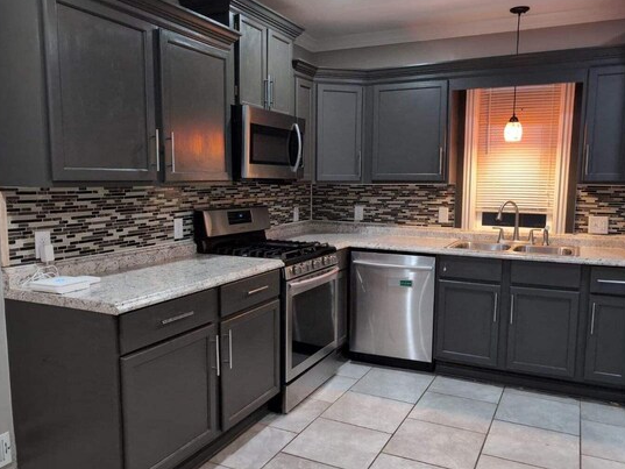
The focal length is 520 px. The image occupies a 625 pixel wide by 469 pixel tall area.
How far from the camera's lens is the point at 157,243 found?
2915 millimetres

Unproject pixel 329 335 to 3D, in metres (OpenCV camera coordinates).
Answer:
(0.12, 0.68, 3.54)

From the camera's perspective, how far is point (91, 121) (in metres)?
2.09

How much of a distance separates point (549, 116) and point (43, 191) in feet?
10.9

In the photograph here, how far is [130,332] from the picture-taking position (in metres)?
1.94

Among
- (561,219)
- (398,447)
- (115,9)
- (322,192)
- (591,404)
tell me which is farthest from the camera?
(322,192)

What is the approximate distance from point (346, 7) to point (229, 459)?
9.48 feet

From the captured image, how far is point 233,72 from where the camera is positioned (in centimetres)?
292

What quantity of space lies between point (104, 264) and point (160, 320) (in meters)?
0.67

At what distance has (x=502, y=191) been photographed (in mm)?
3987

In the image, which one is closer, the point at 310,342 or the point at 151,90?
the point at 151,90

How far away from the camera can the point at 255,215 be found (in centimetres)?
362

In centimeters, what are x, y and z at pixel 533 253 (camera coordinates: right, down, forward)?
(154, 13, 368)

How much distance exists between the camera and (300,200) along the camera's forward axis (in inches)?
176

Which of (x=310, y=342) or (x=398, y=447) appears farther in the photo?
(x=310, y=342)

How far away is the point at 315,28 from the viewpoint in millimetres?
4069

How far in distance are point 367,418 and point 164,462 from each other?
1247 millimetres

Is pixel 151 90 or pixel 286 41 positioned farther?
pixel 286 41

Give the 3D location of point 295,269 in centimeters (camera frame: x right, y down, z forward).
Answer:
(-10, 20, 300)

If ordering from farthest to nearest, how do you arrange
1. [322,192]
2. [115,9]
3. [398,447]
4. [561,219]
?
[322,192], [561,219], [398,447], [115,9]

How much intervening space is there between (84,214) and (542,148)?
312cm

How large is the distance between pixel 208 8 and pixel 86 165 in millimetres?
1322

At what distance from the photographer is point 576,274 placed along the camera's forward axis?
3193 millimetres
